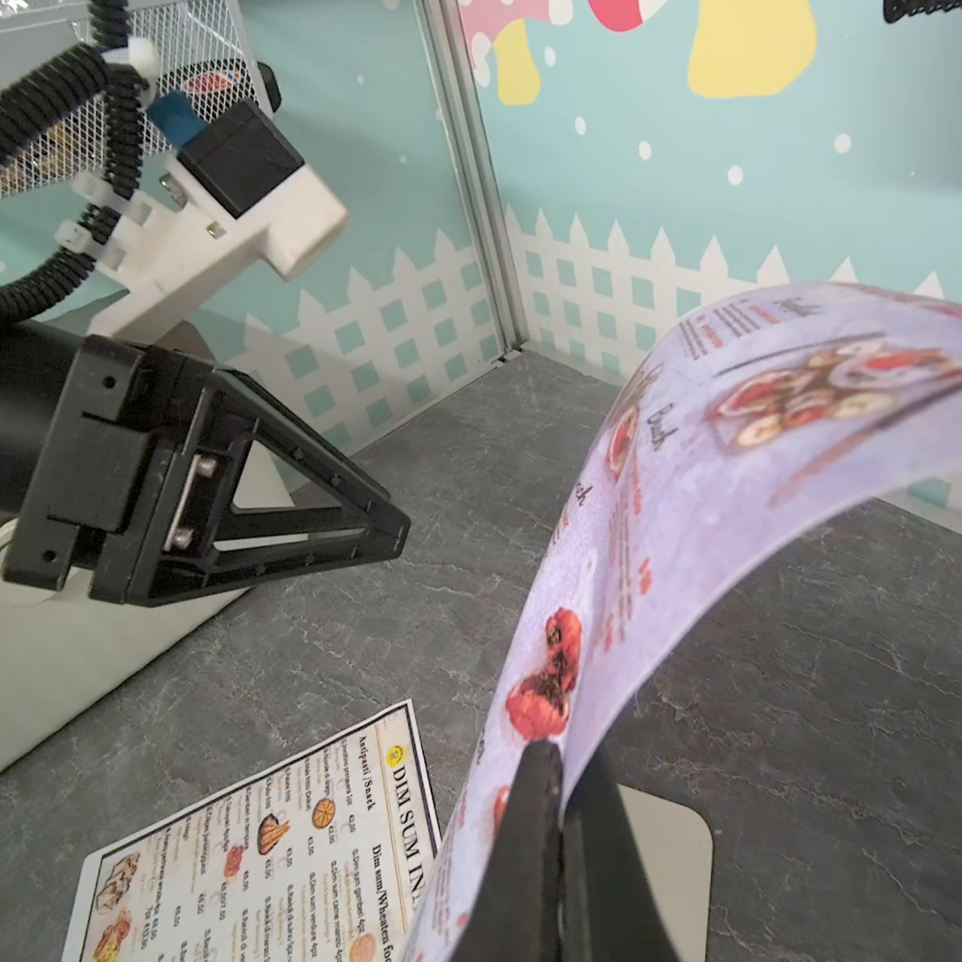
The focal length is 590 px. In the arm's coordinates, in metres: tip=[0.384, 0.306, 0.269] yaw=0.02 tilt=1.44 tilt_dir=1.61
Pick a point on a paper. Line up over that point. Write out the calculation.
Paper: pixel (263, 892)
Going straight down, the gripper lands: below the image
Error right in the image ~ -0.213 m
Error up in the image ~ 0.092 m
Image right, in the arm's axes = (cos(yaw), sin(yaw)) = (cos(0.02), sin(0.02)) = (1.000, 0.020)
Image up, in the arm's axes = (-sin(yaw), cos(yaw)) = (-0.020, 1.000)
Move = error right * image right + error up * image up = -0.213 * (1.000, 0.020) + 0.092 * (-0.020, 1.000) = (-0.215, 0.088) m
New position = tip + move = (0.384, 0.306) + (-0.215, 0.088) = (0.169, 0.394) m
Length of the move = sqrt((-0.215)**2 + 0.088**2) = 0.232 m
Already lined up (within 0.02 m)? 0.232 >= 0.02, so no
